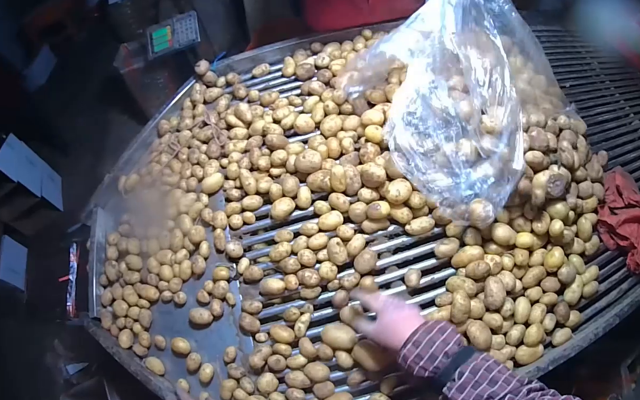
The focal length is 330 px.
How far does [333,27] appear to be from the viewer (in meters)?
0.852

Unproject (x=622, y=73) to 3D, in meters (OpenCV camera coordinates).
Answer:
(1.211, -0.534, 0.813)

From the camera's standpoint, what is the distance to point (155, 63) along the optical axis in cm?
124.7

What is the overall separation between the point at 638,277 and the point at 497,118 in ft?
1.917

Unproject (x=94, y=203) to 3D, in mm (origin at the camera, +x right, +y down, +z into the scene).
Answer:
(-640, 9, 757)

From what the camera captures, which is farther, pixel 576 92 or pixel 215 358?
pixel 576 92

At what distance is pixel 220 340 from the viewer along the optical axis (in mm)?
593

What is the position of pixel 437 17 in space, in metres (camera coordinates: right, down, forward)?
(0.225, -0.371, 0.552)

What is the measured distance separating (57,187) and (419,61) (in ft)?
7.482

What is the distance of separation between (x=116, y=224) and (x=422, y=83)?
84.6 centimetres

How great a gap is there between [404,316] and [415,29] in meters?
0.545

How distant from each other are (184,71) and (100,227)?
39.00 inches

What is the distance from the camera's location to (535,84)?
637 mm

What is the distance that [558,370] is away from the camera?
0.747 meters

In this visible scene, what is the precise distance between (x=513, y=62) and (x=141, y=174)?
102.7 cm

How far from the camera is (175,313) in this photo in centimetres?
64.5

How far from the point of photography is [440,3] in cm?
54.6

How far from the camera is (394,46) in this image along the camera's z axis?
0.574 m

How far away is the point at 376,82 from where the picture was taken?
721 mm
